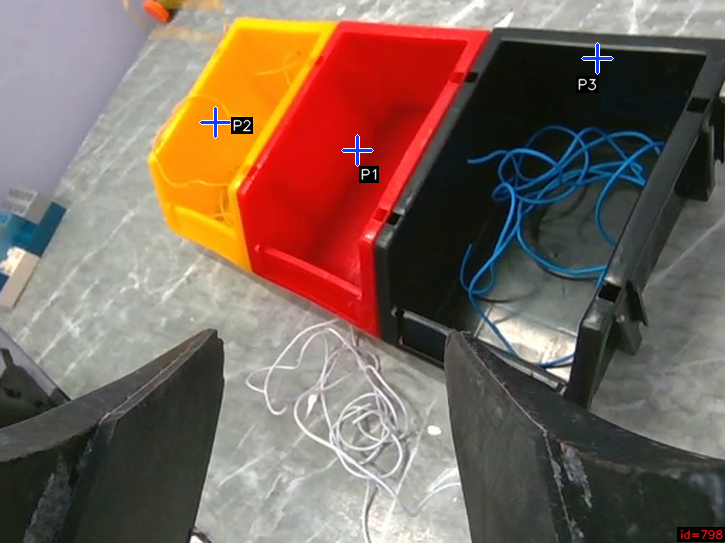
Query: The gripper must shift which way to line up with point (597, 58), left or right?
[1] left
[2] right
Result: 2
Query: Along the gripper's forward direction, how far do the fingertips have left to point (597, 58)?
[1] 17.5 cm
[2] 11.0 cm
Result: 1
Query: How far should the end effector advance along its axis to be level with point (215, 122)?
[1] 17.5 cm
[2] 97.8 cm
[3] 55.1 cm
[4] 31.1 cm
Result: 4
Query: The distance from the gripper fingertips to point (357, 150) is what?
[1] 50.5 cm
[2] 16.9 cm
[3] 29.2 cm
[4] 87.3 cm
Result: 3
